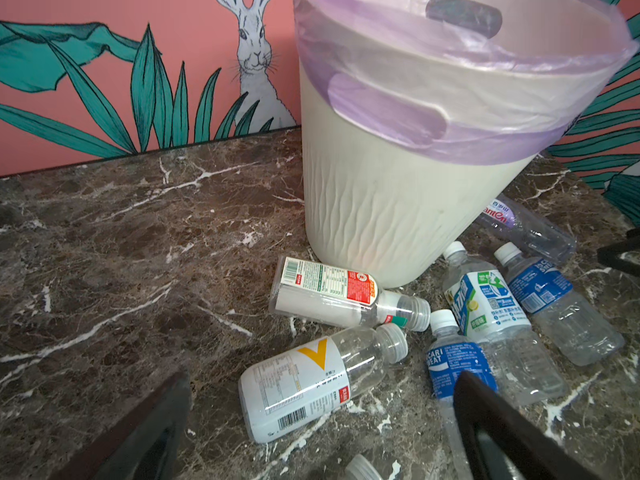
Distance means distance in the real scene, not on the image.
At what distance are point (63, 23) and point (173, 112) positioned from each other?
0.174 m

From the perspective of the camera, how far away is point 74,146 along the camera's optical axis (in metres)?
0.490

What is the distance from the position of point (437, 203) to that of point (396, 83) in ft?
0.362

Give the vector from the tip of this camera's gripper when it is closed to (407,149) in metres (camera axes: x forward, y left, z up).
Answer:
(0.100, -0.065, 0.110)

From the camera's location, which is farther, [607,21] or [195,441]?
[195,441]

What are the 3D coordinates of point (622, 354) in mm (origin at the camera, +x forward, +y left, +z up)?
(380, -421, -148)

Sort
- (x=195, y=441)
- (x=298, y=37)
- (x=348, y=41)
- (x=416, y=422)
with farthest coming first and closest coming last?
(x=416, y=422), (x=195, y=441), (x=298, y=37), (x=348, y=41)

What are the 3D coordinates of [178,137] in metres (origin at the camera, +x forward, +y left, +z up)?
(0.553, 0.292, 0.198)

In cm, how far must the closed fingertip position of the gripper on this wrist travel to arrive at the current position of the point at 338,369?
19.6

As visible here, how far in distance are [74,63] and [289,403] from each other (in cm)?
55.2

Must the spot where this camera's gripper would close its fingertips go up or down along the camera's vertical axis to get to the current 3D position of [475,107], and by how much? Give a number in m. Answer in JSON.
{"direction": "up", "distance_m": 0.123}

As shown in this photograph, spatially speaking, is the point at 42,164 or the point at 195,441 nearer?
the point at 195,441

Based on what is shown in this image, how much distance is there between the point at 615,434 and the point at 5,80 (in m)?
0.929

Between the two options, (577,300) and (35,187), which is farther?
(35,187)

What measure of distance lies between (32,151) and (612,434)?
94.1 centimetres

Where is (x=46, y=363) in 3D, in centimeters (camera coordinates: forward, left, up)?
(31.6, 31.8, -13.4)

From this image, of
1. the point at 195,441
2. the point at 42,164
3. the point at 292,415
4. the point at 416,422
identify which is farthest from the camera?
the point at 42,164

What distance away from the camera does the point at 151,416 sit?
7.4cm

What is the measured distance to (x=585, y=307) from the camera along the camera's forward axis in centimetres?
34.3

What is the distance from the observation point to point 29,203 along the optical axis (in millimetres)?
431

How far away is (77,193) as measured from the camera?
1.474ft

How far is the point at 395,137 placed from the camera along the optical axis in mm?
191

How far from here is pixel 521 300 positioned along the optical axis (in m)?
0.385

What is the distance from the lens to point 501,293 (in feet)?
1.126

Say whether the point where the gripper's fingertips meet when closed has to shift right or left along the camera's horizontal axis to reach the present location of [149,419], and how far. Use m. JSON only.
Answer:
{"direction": "left", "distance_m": 0.045}

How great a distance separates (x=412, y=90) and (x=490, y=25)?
0.248m

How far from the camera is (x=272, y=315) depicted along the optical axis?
36.9cm
